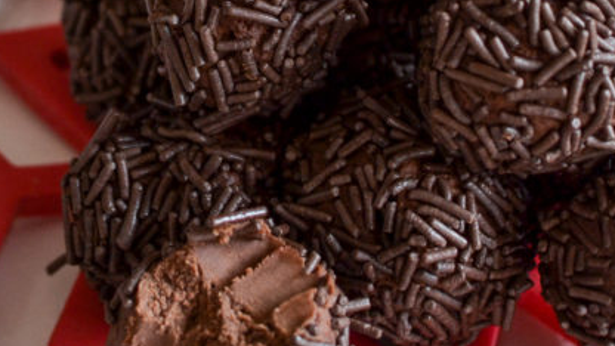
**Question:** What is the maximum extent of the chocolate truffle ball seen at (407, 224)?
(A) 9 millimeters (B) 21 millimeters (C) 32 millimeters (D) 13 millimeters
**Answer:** (C) 32 millimeters

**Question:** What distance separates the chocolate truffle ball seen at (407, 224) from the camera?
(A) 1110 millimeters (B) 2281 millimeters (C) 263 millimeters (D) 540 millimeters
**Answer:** (C) 263 millimeters

